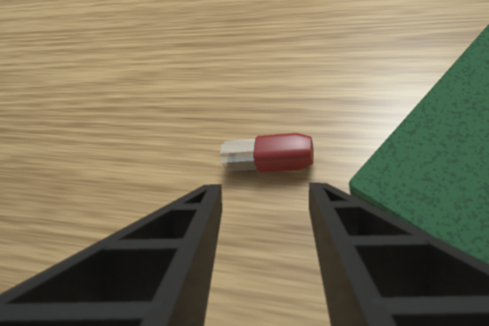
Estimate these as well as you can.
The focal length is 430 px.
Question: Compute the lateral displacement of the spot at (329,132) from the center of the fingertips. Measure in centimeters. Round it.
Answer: right: 3 cm

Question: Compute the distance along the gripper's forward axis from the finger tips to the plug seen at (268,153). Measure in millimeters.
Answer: 52 mm

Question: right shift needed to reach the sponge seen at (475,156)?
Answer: yep

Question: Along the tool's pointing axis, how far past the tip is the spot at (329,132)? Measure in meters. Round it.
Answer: 0.07 m

